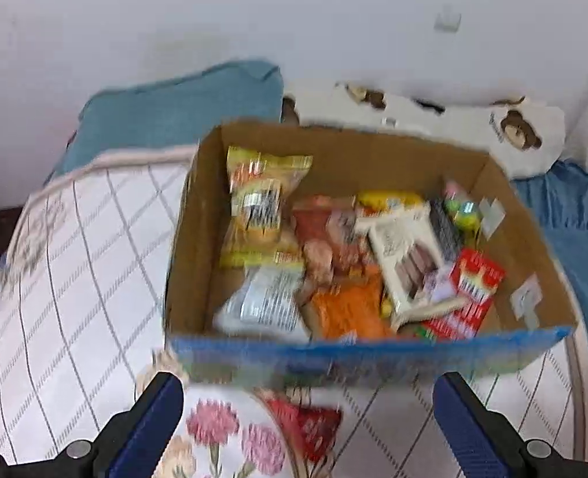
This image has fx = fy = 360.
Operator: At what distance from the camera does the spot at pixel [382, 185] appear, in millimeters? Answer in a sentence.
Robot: From the lens, the spot at pixel [382, 185] is about 417 mm away.
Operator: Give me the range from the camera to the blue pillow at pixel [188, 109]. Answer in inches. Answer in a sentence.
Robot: The blue pillow at pixel [188, 109] has a depth from the camera of 40.2 in.
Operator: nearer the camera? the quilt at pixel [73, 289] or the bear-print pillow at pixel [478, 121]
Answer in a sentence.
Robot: Measured from the camera, the closer of the quilt at pixel [73, 289] and the bear-print pillow at pixel [478, 121] is the quilt.
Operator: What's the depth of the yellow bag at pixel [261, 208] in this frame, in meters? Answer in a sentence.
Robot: The yellow bag at pixel [261, 208] is at a depth of 0.330 m.
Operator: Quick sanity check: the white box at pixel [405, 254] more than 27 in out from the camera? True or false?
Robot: False
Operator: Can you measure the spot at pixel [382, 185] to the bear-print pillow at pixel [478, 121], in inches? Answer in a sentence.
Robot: Going straight from the spot at pixel [382, 185] to the bear-print pillow at pixel [478, 121] covers 33.1 in.
